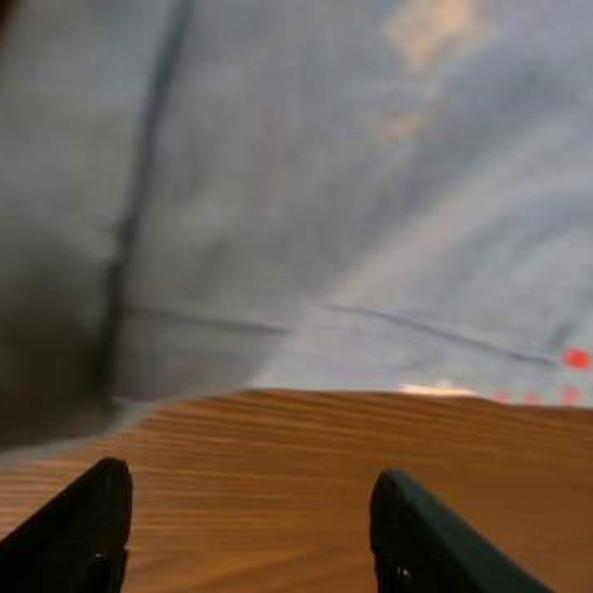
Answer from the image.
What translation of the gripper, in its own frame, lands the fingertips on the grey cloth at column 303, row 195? right: 1.3 cm / up: 3.6 cm / forward: 6.3 cm
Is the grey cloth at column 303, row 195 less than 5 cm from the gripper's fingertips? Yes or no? no
